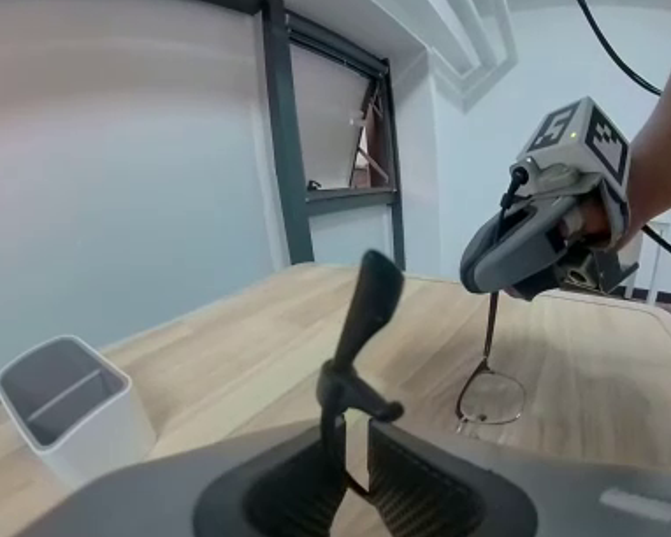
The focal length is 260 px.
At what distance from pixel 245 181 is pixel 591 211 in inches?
40.91

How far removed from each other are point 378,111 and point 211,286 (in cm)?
157.6

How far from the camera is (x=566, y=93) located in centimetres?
159.8

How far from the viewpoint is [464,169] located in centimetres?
226.7

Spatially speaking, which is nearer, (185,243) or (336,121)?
(185,243)

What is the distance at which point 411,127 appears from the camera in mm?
1621

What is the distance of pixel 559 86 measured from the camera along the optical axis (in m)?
1.620

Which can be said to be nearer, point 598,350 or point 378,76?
point 598,350

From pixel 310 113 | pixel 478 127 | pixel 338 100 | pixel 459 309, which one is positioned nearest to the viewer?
pixel 459 309

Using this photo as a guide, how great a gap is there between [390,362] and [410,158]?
67.83 inches

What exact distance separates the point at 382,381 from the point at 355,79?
186.3cm

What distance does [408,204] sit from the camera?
180.0cm

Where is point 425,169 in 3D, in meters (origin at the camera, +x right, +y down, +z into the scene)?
(0.590, -0.667, 1.650)

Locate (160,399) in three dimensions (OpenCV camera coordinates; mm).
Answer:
(-189, 135, 236)

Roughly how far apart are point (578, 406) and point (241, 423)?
290mm

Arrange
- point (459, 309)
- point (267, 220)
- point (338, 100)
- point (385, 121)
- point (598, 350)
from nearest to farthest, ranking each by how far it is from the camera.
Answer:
point (598, 350)
point (459, 309)
point (267, 220)
point (338, 100)
point (385, 121)

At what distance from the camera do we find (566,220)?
0.157m

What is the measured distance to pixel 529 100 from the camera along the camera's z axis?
182.1cm

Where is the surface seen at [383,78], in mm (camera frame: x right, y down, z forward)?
(306, -1301, 1584)

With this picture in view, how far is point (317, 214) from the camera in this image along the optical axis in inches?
48.72

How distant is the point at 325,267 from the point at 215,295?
1.661 feet

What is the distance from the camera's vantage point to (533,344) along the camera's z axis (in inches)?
9.65

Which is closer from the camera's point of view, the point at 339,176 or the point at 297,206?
the point at 297,206
